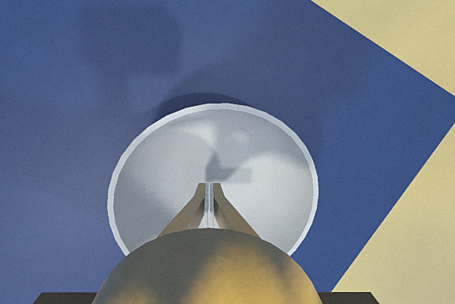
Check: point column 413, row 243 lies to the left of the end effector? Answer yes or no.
No.

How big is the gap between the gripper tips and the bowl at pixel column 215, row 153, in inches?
The bowl at pixel column 215, row 153 is 1.0 inches away.

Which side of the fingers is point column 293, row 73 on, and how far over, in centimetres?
Probably 5.5 centimetres right.

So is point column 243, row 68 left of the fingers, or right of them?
Right, judging by the image.

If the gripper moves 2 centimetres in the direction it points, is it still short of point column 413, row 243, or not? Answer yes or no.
Yes.

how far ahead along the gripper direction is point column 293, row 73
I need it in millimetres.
Around 14 millimetres to go.

